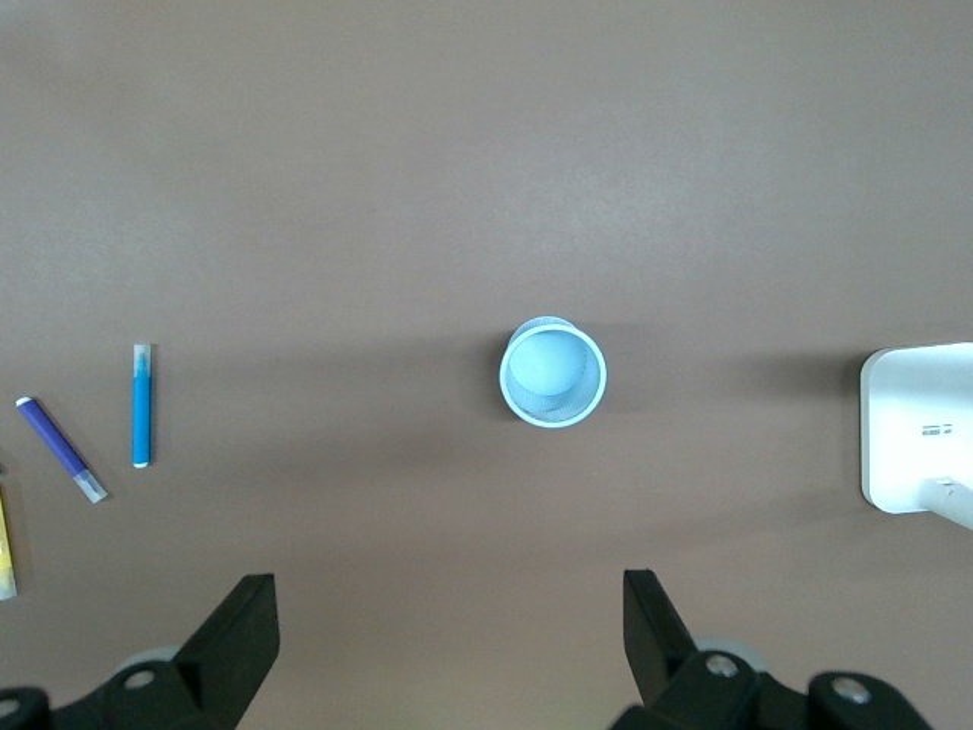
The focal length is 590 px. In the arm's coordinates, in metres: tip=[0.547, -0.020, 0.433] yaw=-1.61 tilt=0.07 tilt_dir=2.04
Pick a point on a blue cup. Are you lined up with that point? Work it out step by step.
Blue cup: pixel (552, 365)
Going straight down, the gripper lands at: (497, 375)
Error right in the picture ≈ 0.052 m
Error up in the picture ≈ -0.002 m
Picture right, in the arm's axes = (cos(yaw), sin(yaw)) = (cos(-1.61), sin(-1.61)) = (-0.039, -0.999)
Picture up, in the arm's axes = (-sin(yaw), cos(yaw)) = (0.999, -0.039)
Move = error right * picture right + error up * picture up = 0.052 * (-0.039, -0.999) + (-0.002) * (0.999, -0.039) = (-0.004, -0.052) m
New position = tip + move = (0.547, -0.020) + (-0.004, -0.052) = (0.543, -0.072) m
Distance to move = sqrt((-0.004)^2 + (-0.052)^2) = 0.052 m
Lined up (within 0.02 m)? 0.052 >= 0.02, so no
